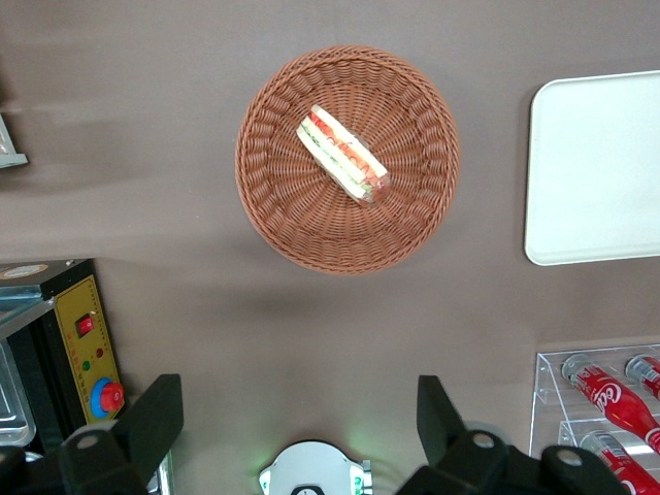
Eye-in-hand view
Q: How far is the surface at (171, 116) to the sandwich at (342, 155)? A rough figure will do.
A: 259 mm
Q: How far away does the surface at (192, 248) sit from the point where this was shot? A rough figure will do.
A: 607 mm
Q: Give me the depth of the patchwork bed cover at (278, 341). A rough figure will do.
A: no patchwork bed cover in view
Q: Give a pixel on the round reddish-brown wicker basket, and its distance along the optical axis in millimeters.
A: (279, 206), 575 mm
